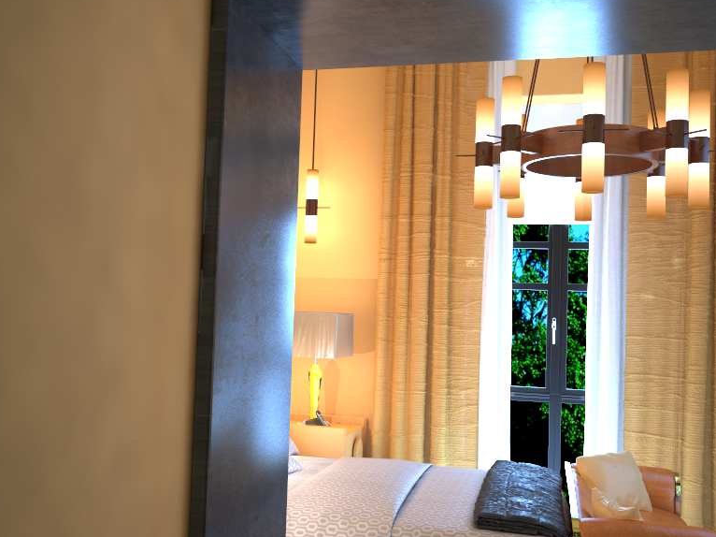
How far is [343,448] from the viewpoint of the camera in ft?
17.5

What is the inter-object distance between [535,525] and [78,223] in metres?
2.71

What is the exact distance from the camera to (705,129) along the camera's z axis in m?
3.43

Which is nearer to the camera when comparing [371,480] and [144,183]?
[144,183]

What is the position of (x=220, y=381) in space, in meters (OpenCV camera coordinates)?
(-0.31, 0.25, 1.83)

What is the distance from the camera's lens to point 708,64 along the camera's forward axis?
5.46 metres

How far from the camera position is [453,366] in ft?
18.9

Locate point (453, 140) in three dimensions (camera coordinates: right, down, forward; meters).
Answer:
(0.67, -0.89, 5.85)

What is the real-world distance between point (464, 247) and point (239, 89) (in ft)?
13.1

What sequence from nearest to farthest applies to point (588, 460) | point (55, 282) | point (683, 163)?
point (55, 282) → point (683, 163) → point (588, 460)

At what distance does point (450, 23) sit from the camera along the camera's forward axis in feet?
6.56

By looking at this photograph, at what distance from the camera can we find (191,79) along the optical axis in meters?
1.75

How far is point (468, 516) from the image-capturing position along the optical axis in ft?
12.0

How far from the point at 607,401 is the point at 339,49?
397 cm

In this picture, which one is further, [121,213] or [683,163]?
[683,163]

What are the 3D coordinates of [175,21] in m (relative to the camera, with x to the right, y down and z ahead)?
(-0.37, -0.50, 1.67)

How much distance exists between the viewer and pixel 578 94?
584 cm

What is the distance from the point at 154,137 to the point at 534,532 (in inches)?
99.9

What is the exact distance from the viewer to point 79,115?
133 cm

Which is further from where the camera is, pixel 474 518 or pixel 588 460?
pixel 588 460

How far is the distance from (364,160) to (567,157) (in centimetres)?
217

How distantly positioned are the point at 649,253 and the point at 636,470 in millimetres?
1531

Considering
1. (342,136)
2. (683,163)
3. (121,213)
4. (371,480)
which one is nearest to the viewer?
(121,213)
